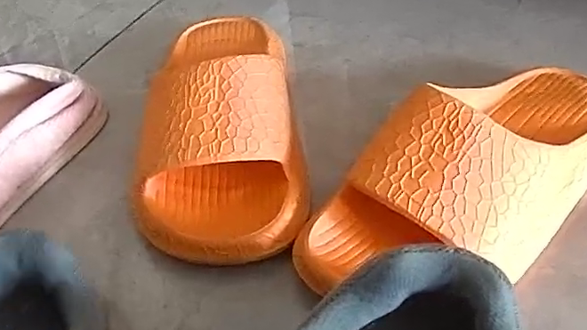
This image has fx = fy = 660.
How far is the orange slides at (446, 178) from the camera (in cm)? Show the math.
Physical size ≈ 10.8 cm
Endpoints: (380, 127), (541, 253)
Size in the image = √((541 - 380)² + (253 - 127)²) = 204 px
Distance = focal length · physical size / size in the image = 660 · 10.8 / 204 = 34.9 cm
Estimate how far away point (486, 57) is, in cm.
49.6
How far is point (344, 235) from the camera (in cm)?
34.0
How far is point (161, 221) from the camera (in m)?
0.353
